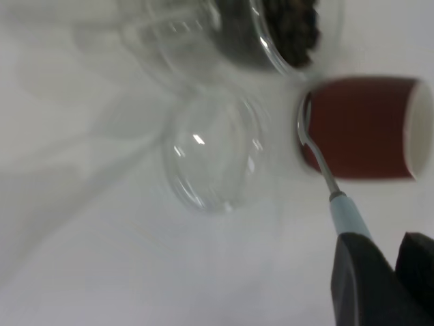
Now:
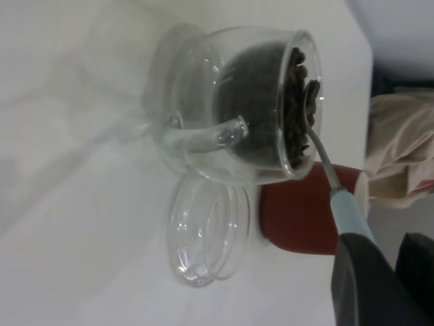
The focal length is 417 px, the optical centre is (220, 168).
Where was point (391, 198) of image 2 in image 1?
out of view
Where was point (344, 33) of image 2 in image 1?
out of view
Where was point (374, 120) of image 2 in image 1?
out of view
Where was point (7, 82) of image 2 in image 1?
out of view
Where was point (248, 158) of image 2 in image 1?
[236, 54]
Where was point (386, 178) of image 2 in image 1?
out of view
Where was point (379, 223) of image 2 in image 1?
out of view
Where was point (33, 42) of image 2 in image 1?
out of view
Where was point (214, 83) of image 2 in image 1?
out of view
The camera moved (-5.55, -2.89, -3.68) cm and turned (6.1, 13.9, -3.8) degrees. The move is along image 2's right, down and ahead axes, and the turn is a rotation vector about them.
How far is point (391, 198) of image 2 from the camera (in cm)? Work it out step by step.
In image 1: out of view, so can't triangulate
Depth by eye ≈ 112.2 cm
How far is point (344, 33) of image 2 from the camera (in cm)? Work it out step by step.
In image 1: out of view, so can't triangulate
Depth by eye ≈ 62.9 cm
